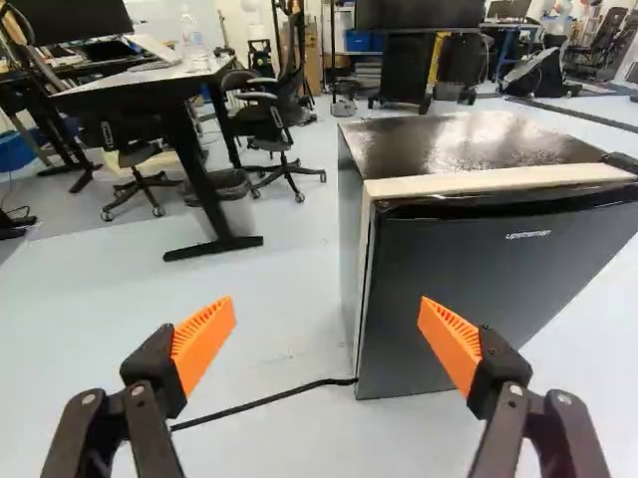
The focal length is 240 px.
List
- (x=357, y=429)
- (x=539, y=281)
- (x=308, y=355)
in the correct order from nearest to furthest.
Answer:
(x=539, y=281), (x=357, y=429), (x=308, y=355)

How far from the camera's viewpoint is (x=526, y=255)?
386 millimetres

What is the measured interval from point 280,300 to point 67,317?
3.030 feet

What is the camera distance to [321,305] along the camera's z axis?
103.1cm

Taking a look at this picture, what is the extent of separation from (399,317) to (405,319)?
0.65 inches

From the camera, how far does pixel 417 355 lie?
60.0cm

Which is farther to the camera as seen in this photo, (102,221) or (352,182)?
(102,221)

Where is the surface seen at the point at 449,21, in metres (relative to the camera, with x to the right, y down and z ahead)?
(1.268, -2.466, 2.433)

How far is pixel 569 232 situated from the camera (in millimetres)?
360

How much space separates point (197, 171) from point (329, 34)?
14.051ft

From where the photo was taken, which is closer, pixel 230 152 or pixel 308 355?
pixel 308 355

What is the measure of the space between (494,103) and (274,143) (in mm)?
4281

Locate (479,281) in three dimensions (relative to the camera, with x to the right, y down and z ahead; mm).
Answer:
(266, 52, 419)

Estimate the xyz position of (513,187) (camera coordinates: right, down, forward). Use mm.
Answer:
(261, -91, 332)

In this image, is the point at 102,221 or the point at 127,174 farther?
the point at 127,174

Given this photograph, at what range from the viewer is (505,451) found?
8.1cm

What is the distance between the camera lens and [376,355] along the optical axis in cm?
58.5

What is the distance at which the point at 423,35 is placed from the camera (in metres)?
2.85

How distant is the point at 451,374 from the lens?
0.457ft

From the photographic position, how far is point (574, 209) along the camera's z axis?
0.33m

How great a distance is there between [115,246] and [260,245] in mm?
848

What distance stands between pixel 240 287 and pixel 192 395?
1.474 feet

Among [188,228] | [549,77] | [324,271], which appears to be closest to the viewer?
[324,271]
